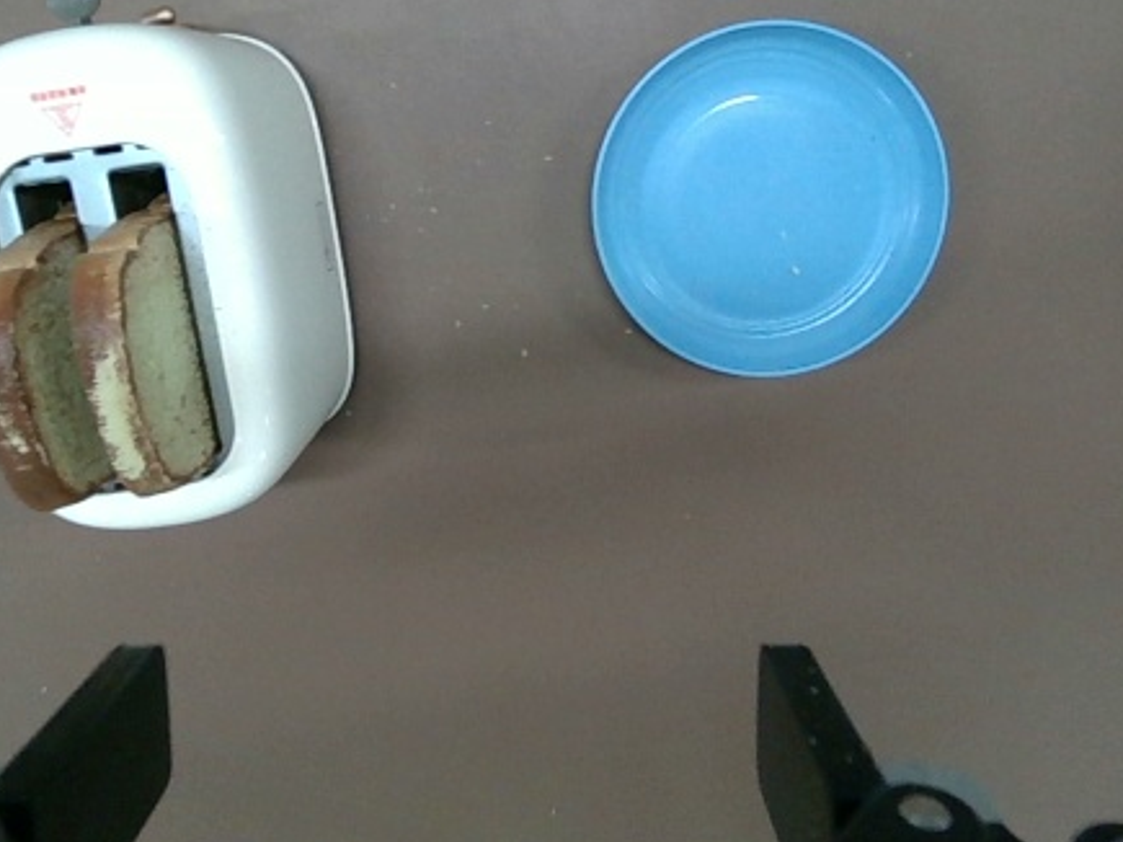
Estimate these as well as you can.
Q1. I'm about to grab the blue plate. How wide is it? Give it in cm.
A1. 19.9 centimetres

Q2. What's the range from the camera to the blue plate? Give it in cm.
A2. 57.3 centimetres

